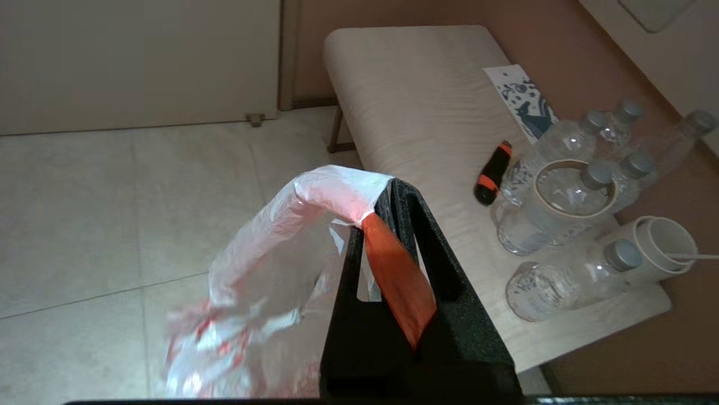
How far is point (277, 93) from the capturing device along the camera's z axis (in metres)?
0.932

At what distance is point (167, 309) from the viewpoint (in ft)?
2.600

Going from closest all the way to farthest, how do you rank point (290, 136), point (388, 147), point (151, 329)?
point (388, 147)
point (151, 329)
point (290, 136)

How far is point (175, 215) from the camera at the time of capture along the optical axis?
85.4cm

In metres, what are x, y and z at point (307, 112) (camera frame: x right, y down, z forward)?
(-0.146, -0.266, 1.039)

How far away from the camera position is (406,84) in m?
0.657

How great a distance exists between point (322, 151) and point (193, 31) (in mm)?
414

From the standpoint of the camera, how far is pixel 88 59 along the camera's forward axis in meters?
0.721

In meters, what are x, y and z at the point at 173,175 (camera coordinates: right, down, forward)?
(-0.457, -0.072, 0.889)

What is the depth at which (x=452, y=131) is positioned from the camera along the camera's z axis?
628 mm

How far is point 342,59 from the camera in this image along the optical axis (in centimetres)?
66.6

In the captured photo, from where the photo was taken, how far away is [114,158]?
34.47 inches

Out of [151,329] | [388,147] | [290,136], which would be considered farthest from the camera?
[290,136]

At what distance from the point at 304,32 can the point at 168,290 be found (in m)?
0.655

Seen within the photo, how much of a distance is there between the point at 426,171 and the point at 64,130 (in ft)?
2.873

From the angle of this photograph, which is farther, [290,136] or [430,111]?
[290,136]

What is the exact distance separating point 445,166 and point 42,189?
0.886m

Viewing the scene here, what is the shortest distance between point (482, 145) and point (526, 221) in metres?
0.186

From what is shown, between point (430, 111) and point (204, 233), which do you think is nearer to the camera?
point (430, 111)

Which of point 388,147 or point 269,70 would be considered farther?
point 269,70

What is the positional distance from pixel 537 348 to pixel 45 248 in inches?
37.87

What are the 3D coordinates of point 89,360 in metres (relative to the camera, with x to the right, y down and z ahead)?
(-0.529, 0.306, 0.705)

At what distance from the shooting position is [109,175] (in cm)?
85.6
